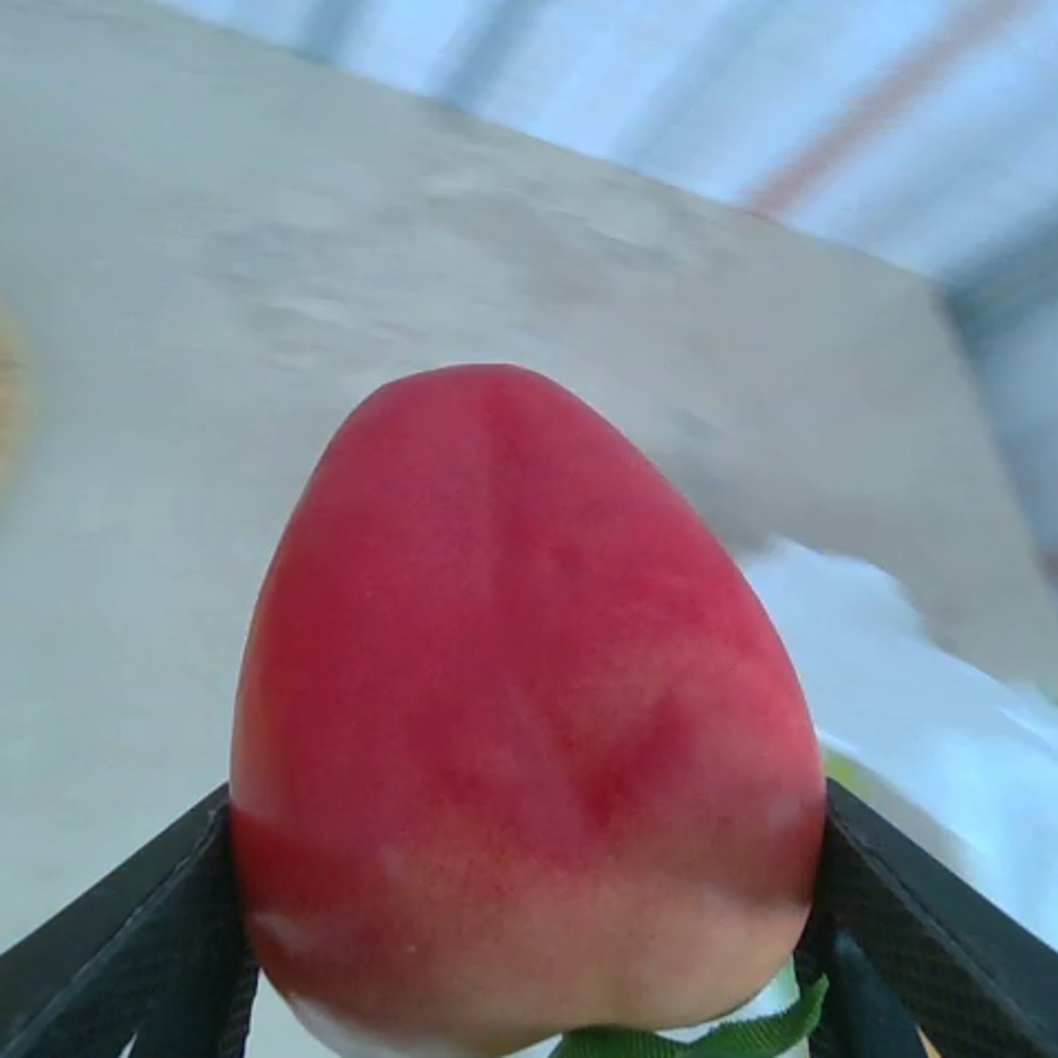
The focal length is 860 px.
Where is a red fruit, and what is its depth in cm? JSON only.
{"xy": [523, 706], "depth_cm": 7.5}
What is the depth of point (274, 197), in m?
0.411
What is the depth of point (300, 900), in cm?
7.4
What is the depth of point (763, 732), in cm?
8.1
